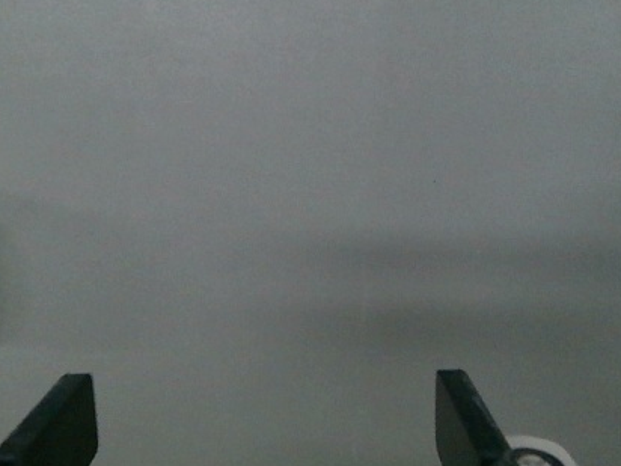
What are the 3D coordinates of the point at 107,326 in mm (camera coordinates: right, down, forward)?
(-208, 95, 604)

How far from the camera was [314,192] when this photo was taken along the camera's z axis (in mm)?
573

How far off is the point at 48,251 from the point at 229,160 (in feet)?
0.672

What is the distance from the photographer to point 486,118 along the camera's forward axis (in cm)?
55.8

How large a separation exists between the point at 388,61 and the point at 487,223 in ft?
0.620

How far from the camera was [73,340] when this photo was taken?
607 millimetres

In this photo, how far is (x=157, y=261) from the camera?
58.8cm

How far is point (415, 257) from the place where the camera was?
0.591 metres

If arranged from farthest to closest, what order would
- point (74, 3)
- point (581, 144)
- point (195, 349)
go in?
point (195, 349), point (581, 144), point (74, 3)

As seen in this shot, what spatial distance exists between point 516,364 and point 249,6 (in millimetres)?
450

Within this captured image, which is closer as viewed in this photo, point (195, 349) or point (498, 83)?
point (498, 83)

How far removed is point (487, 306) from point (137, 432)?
0.390 meters

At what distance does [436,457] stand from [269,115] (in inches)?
15.96

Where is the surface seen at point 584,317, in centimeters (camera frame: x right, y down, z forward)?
(28.2, 8.6, 61.0)

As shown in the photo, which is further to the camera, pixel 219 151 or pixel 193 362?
pixel 193 362

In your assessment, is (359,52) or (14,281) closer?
(359,52)

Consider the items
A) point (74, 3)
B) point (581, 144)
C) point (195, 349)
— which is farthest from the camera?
point (195, 349)

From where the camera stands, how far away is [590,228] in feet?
1.927

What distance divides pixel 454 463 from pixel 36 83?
536mm

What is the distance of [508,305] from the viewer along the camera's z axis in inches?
23.85

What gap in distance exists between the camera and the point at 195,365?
61.6cm

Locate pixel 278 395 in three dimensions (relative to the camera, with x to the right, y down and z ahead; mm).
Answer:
(-34, 170, 627)

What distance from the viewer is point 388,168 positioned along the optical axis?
22.39 inches
